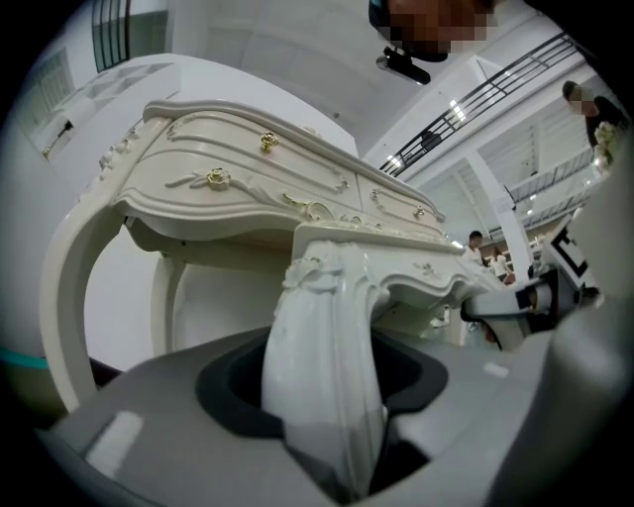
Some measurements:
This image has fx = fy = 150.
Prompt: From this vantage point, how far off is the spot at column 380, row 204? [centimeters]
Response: 32.1 cm

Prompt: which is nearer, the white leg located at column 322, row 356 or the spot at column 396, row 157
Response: the white leg located at column 322, row 356

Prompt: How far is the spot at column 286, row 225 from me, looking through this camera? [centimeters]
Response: 20.2 cm

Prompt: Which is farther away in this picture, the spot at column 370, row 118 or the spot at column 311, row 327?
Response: the spot at column 370, row 118

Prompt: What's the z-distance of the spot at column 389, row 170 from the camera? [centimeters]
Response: 311.2 cm

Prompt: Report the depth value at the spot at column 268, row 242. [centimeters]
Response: 45.0 cm

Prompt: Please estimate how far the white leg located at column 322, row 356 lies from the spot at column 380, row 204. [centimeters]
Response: 34.1 cm

